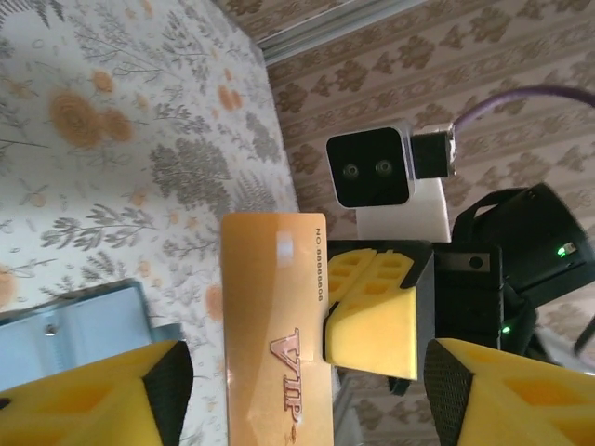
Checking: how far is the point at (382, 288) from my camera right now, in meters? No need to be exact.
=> I'd say 0.14 meters.
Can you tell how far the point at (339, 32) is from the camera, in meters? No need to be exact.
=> Roughly 0.75 meters.
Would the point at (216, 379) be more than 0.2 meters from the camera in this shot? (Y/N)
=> Y
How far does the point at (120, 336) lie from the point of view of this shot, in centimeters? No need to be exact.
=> It's about 26 centimeters away.
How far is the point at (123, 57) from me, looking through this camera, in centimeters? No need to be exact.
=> About 35 centimeters from the camera.
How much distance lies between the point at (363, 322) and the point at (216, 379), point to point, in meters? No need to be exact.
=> 0.29 meters
